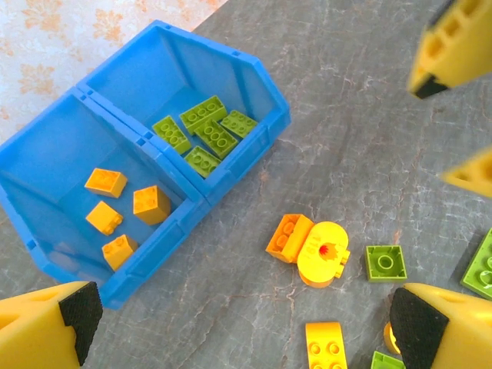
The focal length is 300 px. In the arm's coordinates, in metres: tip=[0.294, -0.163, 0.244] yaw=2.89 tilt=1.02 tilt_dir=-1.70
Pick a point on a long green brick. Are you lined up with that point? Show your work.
Long green brick: pixel (211, 109)
Where the gripper would land if it went straight down: (298, 348)
Error right in the picture ≈ -0.096 m
Error up in the picture ≈ 0.315 m
Picture right, in the arm's axes = (cos(yaw), sin(yaw)) = (cos(2.89), sin(2.89)) = (-0.969, 0.249)
Picture up, in the arm's axes = (-sin(yaw), cos(yaw)) = (-0.249, -0.969)
Move = error right × picture right + error up × picture up = -0.096 × (-0.969, 0.249) + 0.315 × (-0.249, -0.969) = (0.015, -0.329) m
Target = tip + move = (0.294, -0.163) + (0.015, -0.329) = (0.309, -0.492) m
Length of the move = √(0.015² + (-0.329)²) = 0.329 m
Lined up (within 0.02 m)? 0.329 ≥ 0.02, so no
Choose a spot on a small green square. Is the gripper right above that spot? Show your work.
Small green square: pixel (380, 357)
Where the gripper would land if it went straight down: (298, 348)
Error right in the picture ≈ 0.069 m
Error up in the picture ≈ -0.010 m
Picture right, in the arm's axes = (cos(yaw), sin(yaw)) = (cos(2.89), sin(2.89)) = (-0.969, 0.249)
Picture up, in the arm's axes = (-sin(yaw), cos(yaw)) = (-0.249, -0.969)
Move = error right × picture right + error up × picture up = 0.069 × (-0.969, 0.249) + (-0.010) × (-0.249, -0.969) = (-0.064, 0.027) m
Target = tip + move = (0.294, -0.163) + (-0.064, 0.027) = (0.230, -0.136) m
Length of the move = √((-0.064)² + 0.027²) = 0.069 m
Lined up (within 0.02 m)? 0.069 ≥ 0.02, so no
